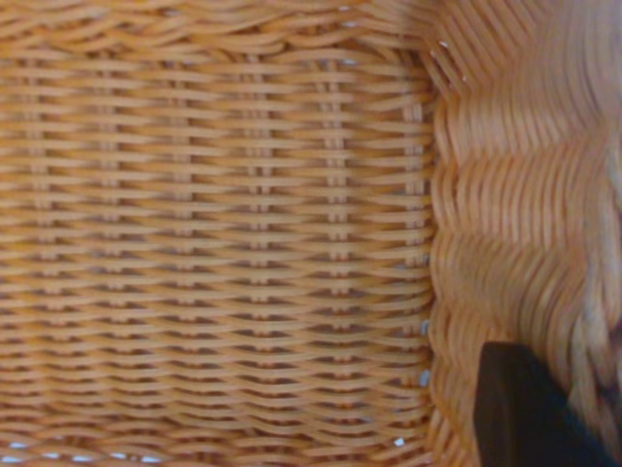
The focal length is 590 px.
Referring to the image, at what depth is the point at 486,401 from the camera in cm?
10.8

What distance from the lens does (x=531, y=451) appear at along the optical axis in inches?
3.37

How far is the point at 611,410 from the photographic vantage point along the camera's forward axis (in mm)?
104

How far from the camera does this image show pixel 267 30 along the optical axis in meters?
0.18

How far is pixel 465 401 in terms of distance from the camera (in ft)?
0.53

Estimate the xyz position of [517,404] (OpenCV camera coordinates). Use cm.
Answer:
(3.5, 2.7, 9.8)

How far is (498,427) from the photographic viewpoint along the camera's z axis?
3.70 inches

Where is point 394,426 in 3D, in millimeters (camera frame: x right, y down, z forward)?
(29, 62, 195)

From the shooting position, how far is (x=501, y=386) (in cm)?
10.4

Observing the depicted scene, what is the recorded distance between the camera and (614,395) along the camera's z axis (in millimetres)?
103

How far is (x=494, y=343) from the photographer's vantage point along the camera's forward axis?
12.2cm
